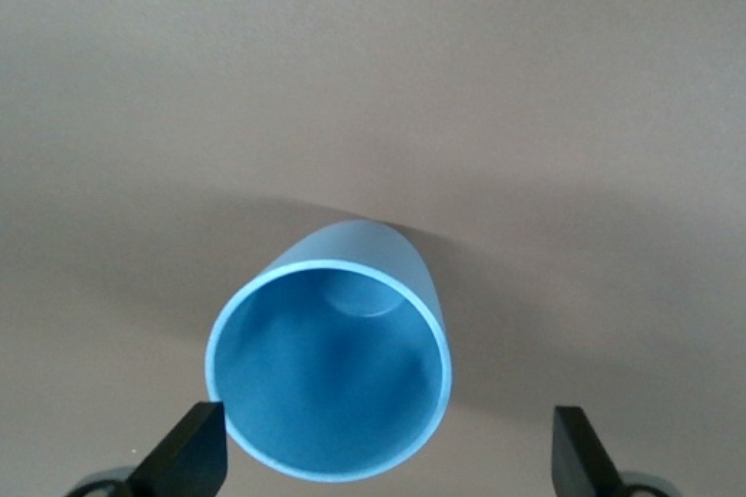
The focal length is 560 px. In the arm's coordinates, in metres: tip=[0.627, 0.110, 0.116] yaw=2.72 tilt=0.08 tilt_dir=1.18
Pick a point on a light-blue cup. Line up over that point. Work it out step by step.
Light-blue cup: at (330, 353)
Spot straight below the gripper: (406, 287)
Error right in the picture ≈ -0.034 m
Error up in the picture ≈ -0.021 m
Picture right, in the arm's axes = (cos(yaw), sin(yaw)) = (cos(2.72), sin(2.72)) = (-0.912, 0.409)
Picture up, in the arm's axes = (-sin(yaw), cos(yaw)) = (-0.409, -0.912)
Move = error right · picture right + error up · picture up = -0.034 · (-0.912, 0.409) + (-0.021) · (-0.409, -0.912) = (0.040, 0.005) m
Target = tip + move = (0.627, 0.110) + (0.040, 0.005) = (0.667, 0.115) m
Distance to move = √(0.040² + 0.005²) = 0.040 m
Lined up to begin with (within 0.02 m)? 0.040 ≥ 0.02, so no
